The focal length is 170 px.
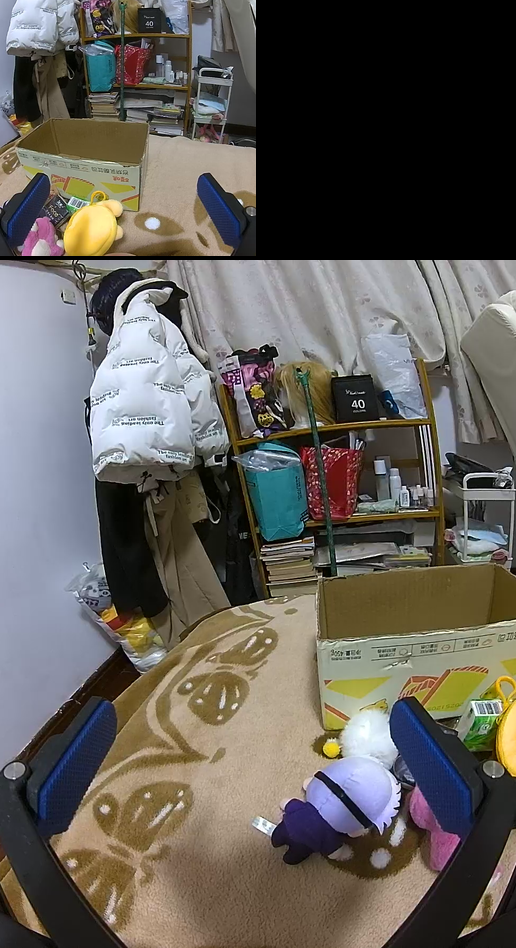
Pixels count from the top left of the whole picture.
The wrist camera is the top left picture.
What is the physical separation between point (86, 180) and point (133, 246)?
0.137 meters

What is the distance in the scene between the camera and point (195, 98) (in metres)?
0.990

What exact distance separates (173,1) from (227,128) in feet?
3.467

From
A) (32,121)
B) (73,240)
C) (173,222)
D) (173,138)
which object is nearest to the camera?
(73,240)

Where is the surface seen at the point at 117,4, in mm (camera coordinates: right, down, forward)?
(-60, -784, 904)

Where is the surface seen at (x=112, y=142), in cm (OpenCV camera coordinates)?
(-3.4, 3.2, 39.9)

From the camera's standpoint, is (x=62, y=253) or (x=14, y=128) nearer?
(x=62, y=253)

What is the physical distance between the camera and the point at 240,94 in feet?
3.783

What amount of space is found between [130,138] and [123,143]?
20mm

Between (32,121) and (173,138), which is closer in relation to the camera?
(173,138)

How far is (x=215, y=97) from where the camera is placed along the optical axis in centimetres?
100.1

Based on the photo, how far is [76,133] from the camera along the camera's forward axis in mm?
411

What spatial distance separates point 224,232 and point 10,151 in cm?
63.9

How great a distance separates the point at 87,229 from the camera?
7.37 inches

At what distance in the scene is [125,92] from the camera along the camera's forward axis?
114.8cm

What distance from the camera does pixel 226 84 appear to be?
0.789 metres

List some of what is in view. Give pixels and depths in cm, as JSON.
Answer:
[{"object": "cluttered wooden shelf", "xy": [138, 78], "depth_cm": 107.2}, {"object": "green carton", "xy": [76, 203], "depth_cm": 24.8}, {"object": "pink bear", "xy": [41, 250], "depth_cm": 17.9}, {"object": "open cardboard box", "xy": [82, 163], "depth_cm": 25.7}, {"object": "white cart", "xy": [212, 106], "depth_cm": 90.8}, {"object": "dark packet", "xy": [55, 212], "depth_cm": 26.5}]

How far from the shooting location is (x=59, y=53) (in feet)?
3.458
